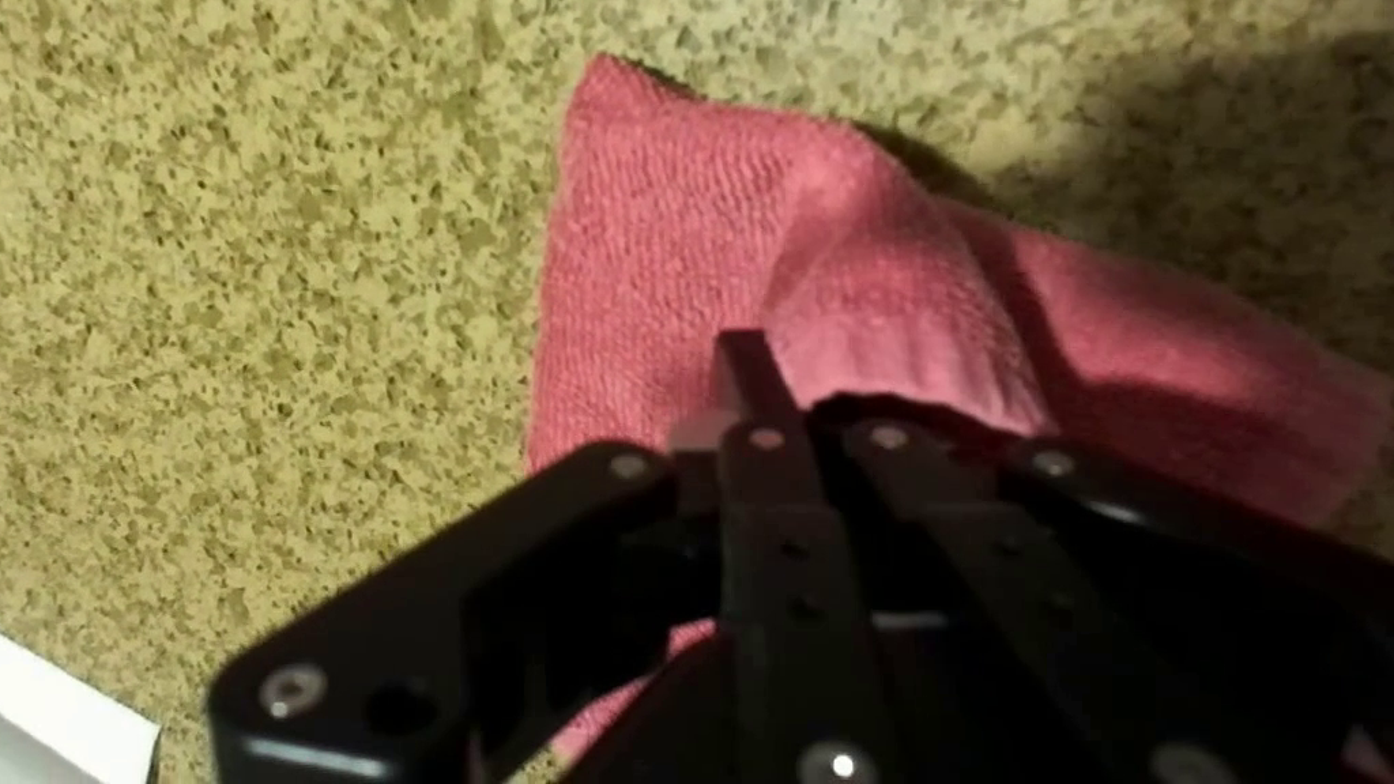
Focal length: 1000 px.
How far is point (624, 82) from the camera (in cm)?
20.6
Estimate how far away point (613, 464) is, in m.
0.12
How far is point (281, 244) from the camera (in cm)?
25.9
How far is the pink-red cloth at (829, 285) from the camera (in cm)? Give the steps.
Actual span ≈ 13.9 cm
Edges: (545, 261), (1286, 324)
Span in pixels = sqrt((1286 - 545)^2 + (324 - 261)^2) = 744 px
Depth = focal length * actual span / span in pixels = 1000 * 13.9 / 744 = 18.7 cm
